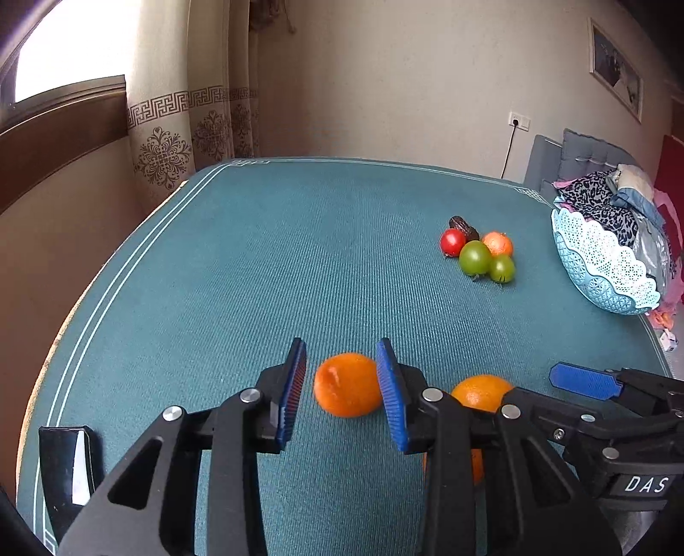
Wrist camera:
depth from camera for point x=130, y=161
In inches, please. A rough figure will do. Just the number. 16
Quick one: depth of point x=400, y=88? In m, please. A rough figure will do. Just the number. 1.10
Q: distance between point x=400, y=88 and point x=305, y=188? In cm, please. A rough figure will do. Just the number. 122
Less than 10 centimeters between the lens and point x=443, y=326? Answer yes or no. no
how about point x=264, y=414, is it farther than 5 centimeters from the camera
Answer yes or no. yes
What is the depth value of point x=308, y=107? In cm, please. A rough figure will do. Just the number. 117
